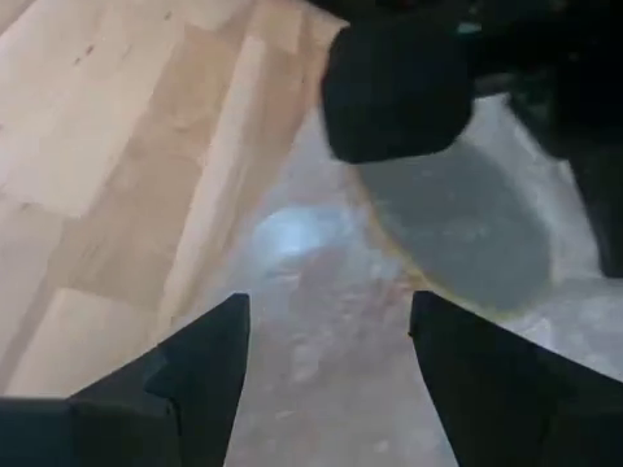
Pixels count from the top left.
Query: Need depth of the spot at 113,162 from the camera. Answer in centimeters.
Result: 24 cm
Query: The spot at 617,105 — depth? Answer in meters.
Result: 0.12 m
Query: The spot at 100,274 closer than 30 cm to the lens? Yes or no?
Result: Yes
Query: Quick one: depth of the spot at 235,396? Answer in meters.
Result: 0.09 m
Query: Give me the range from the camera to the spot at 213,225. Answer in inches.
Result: 10 in
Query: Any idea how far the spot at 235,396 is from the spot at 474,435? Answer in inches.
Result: 2 in
